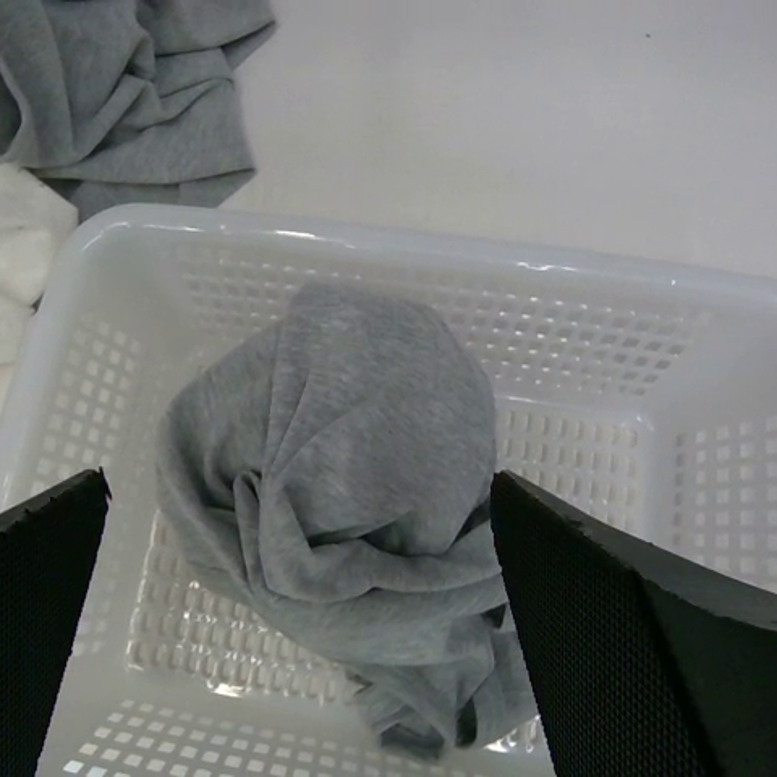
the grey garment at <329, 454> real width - 13.5 centimeters
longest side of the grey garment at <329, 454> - 20.5 centimeters
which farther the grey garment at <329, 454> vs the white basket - the white basket
